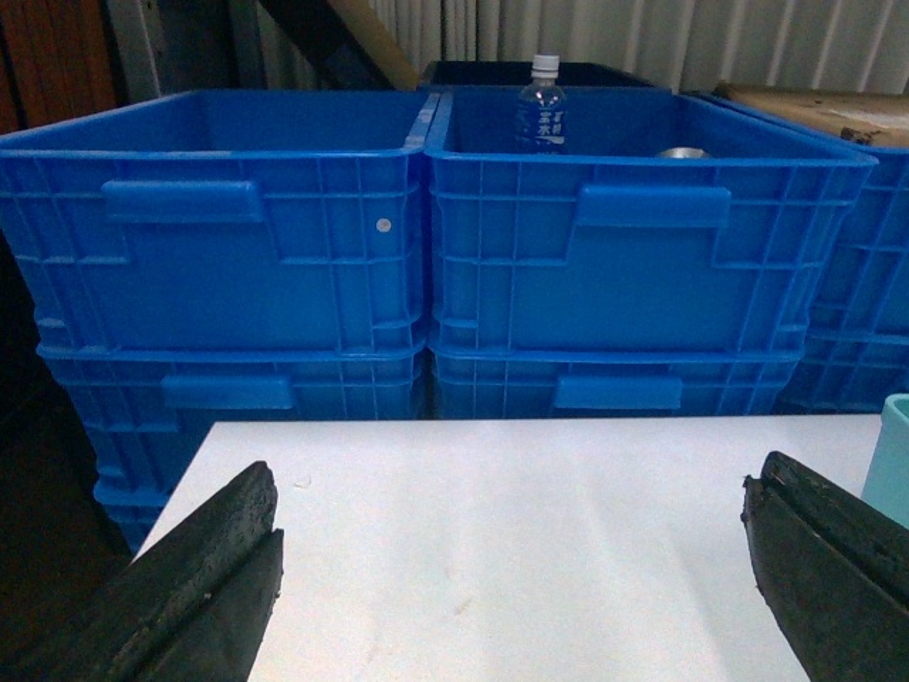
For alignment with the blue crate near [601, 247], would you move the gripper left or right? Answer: right
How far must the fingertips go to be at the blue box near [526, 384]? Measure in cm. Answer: 38.2 centimeters
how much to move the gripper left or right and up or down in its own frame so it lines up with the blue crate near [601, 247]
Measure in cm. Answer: right by 9.2 centimeters, down by 7.6 centimeters
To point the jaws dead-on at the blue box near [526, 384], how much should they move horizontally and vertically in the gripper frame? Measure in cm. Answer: right by 4.3 centimeters, down by 19.5 centimeters
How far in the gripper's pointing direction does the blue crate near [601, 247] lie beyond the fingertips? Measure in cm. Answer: 32.7 centimeters
